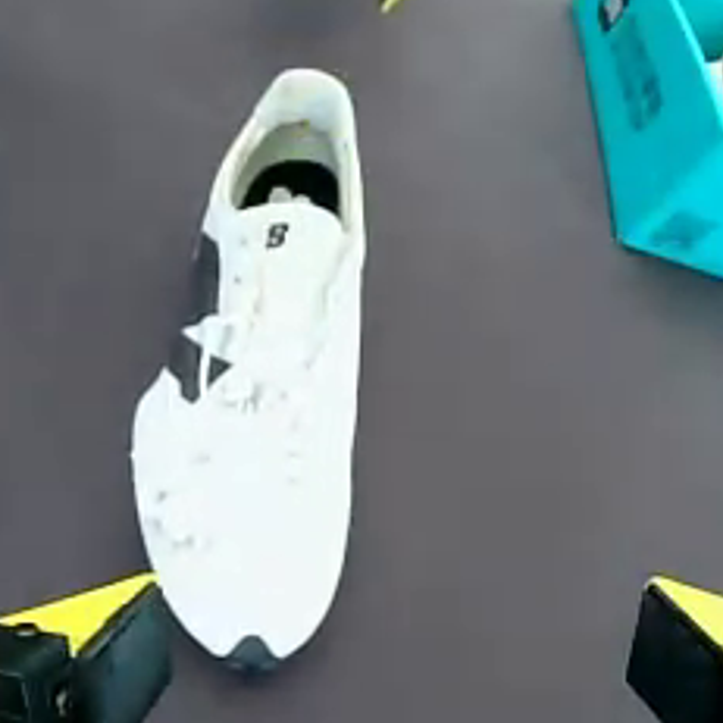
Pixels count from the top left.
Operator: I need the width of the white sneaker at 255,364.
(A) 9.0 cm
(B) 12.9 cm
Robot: (A)
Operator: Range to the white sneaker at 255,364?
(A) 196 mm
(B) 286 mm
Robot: (B)
